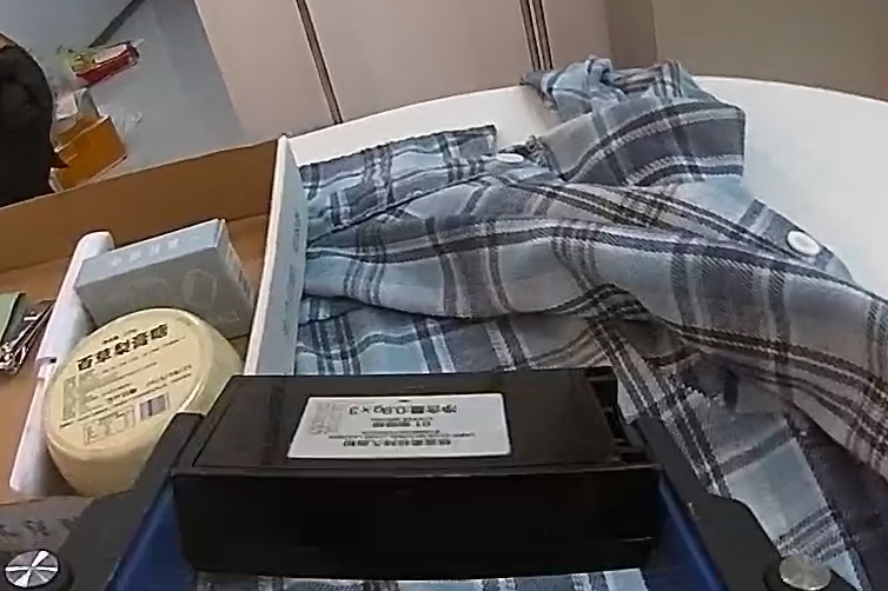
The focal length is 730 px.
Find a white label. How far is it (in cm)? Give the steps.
Position in the image: (423, 422)
Edges: (296, 427), (506, 424)
Size in pixels = √((506 - 296)² + (427 - 424)²) = 210 px
True size ≈ 3.1 cm
Depth = focal length × true size / size in pixels = 730 × 3.1 / 210 = 10.8 cm
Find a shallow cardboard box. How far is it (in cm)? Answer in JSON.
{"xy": [37, 512], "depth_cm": 19.8}
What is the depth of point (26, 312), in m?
0.331
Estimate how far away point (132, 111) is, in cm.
259.5
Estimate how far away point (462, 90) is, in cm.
175.5
